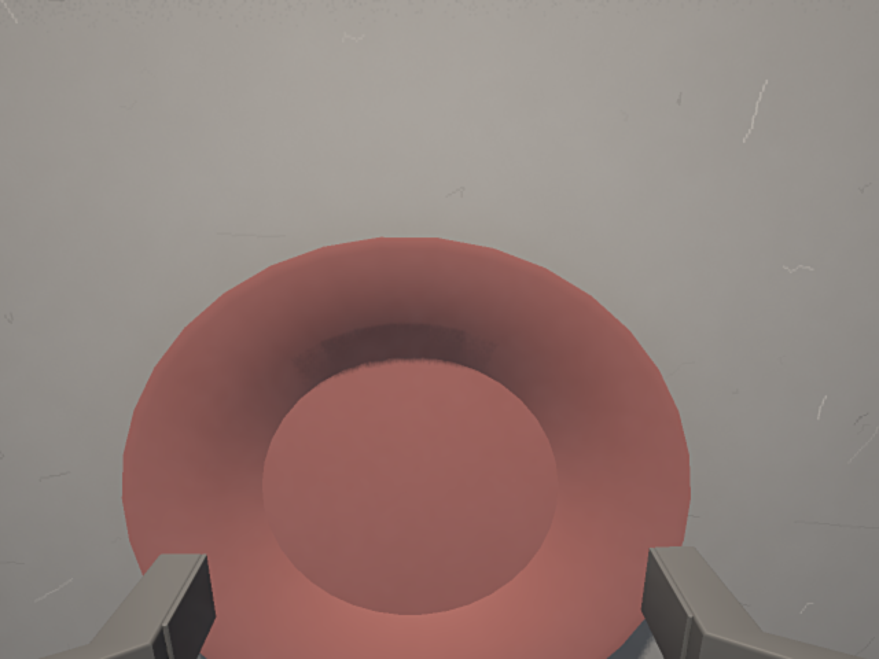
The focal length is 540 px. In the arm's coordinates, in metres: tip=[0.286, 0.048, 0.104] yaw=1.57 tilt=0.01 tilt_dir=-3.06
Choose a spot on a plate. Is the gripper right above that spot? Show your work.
Plate: at (409, 459)
Spot straight below the gripper: (429, 489)
Offset right in the picture ≈ -0.006 m
Offset up in the picture ≈ 0.011 m
Picture right, in the arm's axes = (cos(yaw), sin(yaw)) = (cos(1.57), sin(1.57)) = (0.001, 1.000)
Picture up, in the arm's axes = (-sin(yaw), cos(yaw)) = (-1.000, 0.001)
Move = offset right × picture right + offset up × picture up = -0.006 × (0.001, 1.000) + 0.011 × (-1.000, 0.001) = (-0.011, -0.006) m
Target = tip + move = (0.286, 0.048) + (-0.011, -0.006) = (0.275, 0.042) m
Length of the move = √((-0.011)² + (-0.006)²) = 0.013 m
Lined up (within 0.02 m)? 0.013 < 0.02, so yes
